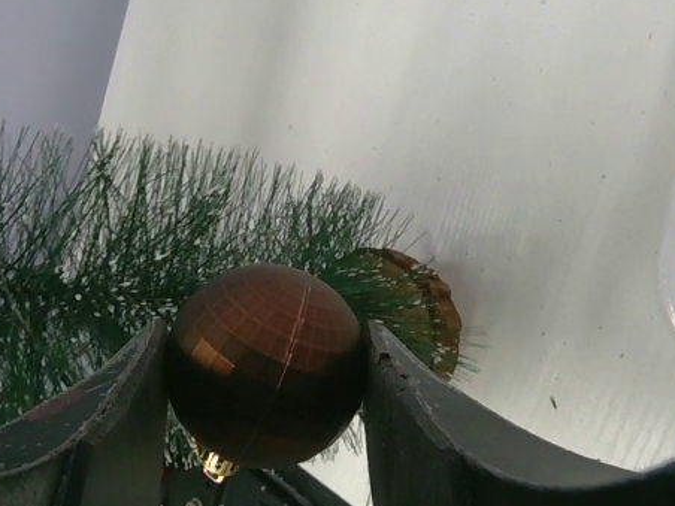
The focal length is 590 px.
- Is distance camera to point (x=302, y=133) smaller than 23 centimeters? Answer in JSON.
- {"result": false}
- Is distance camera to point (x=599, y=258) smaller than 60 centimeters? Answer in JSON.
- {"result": true}
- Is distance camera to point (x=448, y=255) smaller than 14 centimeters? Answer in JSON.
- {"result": false}
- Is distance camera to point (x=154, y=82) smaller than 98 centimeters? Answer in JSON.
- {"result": true}
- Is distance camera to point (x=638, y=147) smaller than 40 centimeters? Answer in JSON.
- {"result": true}
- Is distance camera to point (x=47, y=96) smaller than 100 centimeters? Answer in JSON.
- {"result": true}
